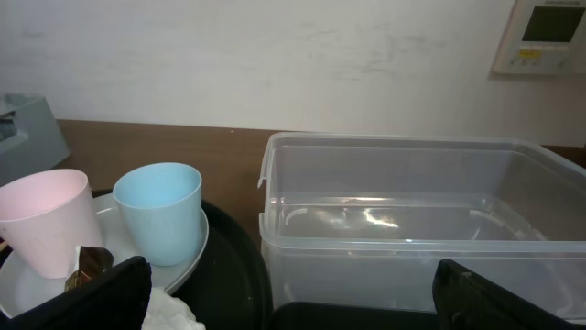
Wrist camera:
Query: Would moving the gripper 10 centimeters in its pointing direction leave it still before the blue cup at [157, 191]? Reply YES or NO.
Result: YES
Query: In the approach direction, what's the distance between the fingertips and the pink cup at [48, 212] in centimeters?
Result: 12.4 centimeters or so.
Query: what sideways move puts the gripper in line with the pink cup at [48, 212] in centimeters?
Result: About 19.4 centimeters to the left, I think.
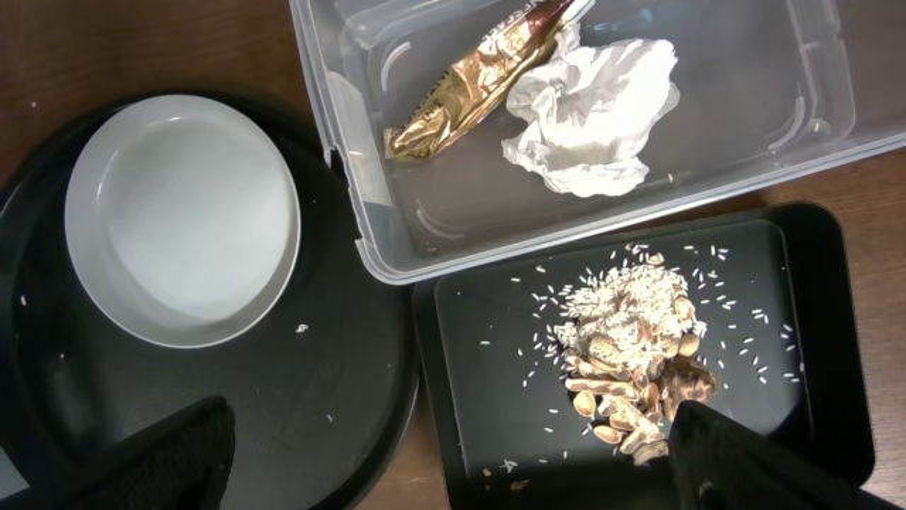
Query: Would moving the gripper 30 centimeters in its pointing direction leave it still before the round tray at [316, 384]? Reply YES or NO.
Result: NO
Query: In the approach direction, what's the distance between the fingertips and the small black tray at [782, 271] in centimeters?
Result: 21.4 centimeters or so.
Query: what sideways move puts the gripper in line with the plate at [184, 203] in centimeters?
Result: About 20.7 centimeters to the left, I think.
